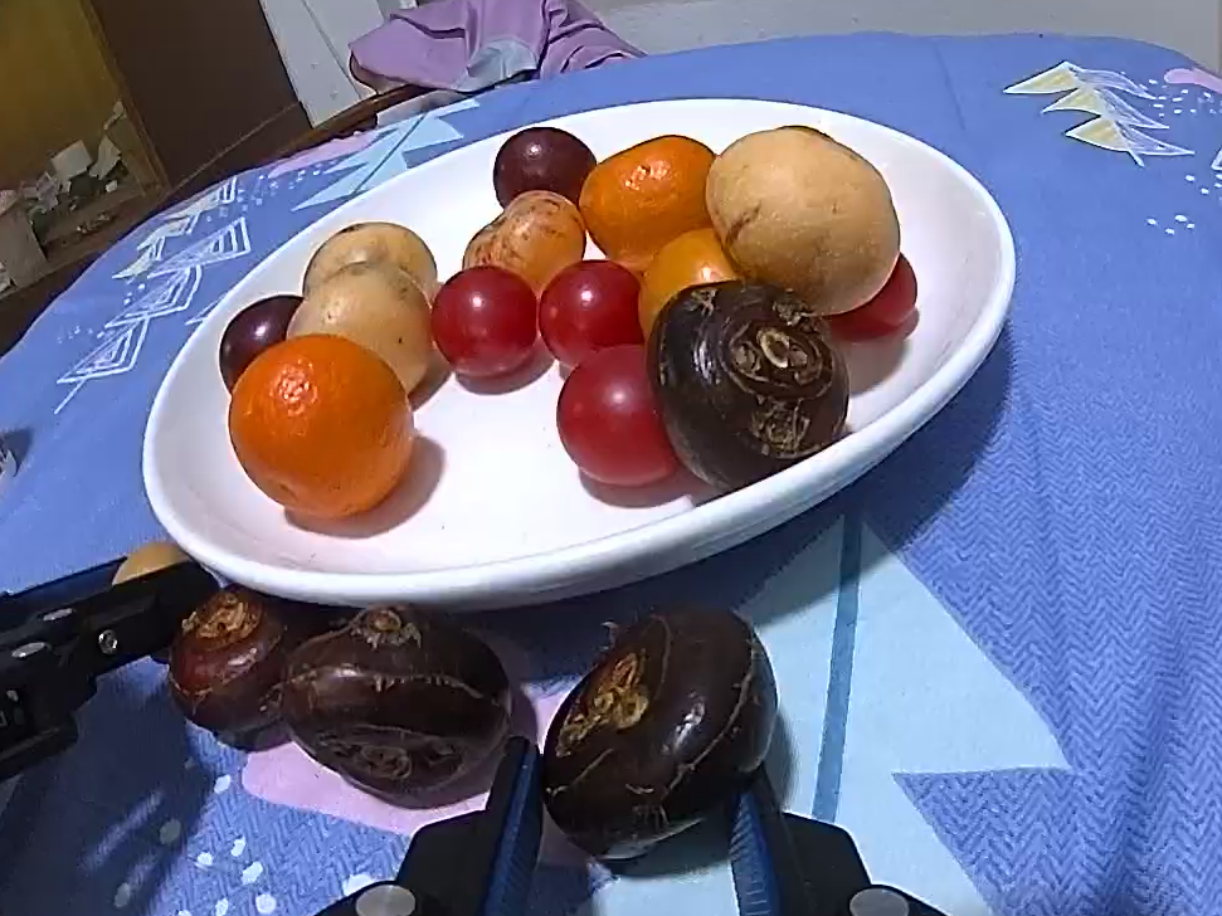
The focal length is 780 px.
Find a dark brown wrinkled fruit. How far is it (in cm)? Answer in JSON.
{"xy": [668, 720], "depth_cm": 10.5}
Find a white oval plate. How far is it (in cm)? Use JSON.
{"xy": [493, 516], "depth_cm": 17.8}
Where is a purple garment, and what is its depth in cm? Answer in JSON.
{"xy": [507, 33], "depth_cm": 84.1}
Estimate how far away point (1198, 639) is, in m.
0.12
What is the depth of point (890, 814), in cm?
12.2
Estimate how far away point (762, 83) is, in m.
0.37
